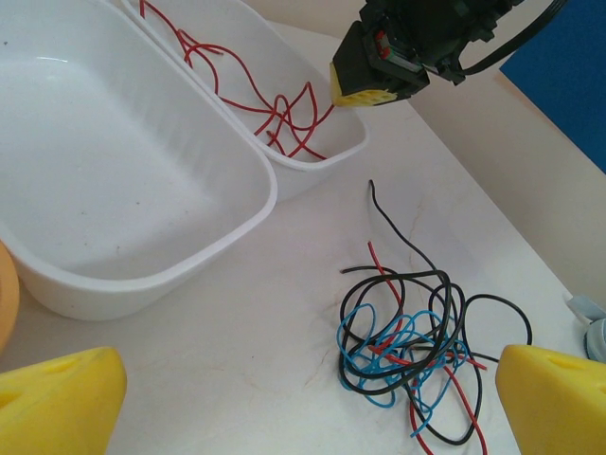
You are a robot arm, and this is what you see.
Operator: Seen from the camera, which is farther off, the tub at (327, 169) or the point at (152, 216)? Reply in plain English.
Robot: I think the tub at (327, 169).
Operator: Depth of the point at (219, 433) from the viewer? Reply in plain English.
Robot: It's roughly 0.208 meters from the lens.
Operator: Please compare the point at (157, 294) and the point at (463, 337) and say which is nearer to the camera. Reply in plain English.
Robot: Should be the point at (157, 294).
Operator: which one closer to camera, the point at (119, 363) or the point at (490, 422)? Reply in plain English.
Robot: The point at (119, 363) is closest.
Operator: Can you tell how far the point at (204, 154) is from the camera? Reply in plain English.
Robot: Estimated at 0.291 meters.
